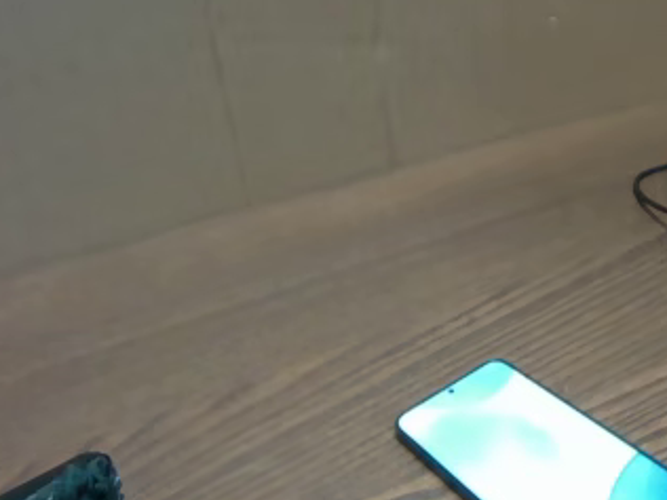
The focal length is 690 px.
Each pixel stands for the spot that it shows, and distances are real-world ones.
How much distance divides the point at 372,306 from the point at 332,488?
156mm

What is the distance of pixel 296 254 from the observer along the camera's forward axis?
0.548 metres

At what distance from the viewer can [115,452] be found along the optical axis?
0.383 metres

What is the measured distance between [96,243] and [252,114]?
16.8cm

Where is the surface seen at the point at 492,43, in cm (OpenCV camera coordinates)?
(15.9, -20.6, 66.8)

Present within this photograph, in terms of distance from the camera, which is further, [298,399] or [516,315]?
[516,315]

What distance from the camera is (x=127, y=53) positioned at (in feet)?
1.870

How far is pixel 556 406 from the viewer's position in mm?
332

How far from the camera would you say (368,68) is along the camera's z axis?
63.7cm

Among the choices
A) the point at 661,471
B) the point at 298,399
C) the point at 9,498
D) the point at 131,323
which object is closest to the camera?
the point at 9,498

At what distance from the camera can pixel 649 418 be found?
325mm

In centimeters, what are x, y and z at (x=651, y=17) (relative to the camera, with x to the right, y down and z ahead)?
(35.5, -26.1, 71.8)

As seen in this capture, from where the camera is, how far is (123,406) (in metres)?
0.417

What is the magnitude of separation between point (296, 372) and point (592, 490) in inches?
7.41

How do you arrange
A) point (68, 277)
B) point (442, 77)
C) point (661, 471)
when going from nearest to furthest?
point (661, 471), point (68, 277), point (442, 77)

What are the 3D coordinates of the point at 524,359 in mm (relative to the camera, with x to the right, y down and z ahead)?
(110, 63, 383)

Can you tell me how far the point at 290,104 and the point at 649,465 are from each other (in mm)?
443

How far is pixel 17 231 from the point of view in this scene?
1.945ft

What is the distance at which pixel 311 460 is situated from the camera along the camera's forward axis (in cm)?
34.8

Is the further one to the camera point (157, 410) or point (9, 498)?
point (157, 410)

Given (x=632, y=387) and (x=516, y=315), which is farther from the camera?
(x=516, y=315)

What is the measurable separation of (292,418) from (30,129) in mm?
333

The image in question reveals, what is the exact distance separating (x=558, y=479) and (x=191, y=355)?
0.808 ft
